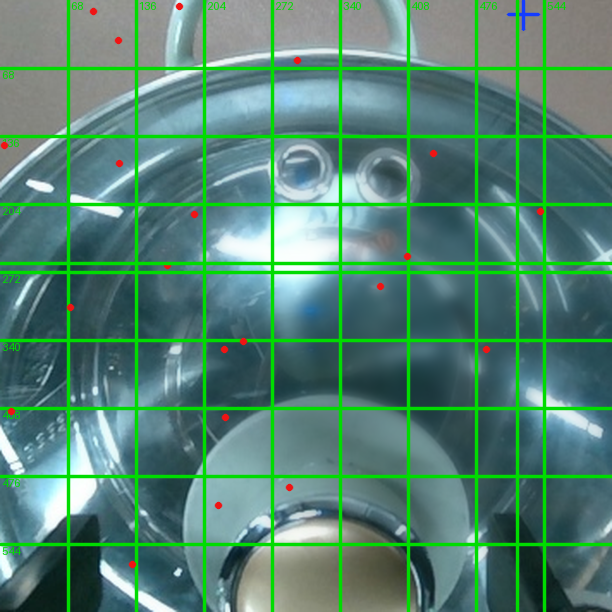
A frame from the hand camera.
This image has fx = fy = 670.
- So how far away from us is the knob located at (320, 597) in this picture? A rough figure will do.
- 13 cm.
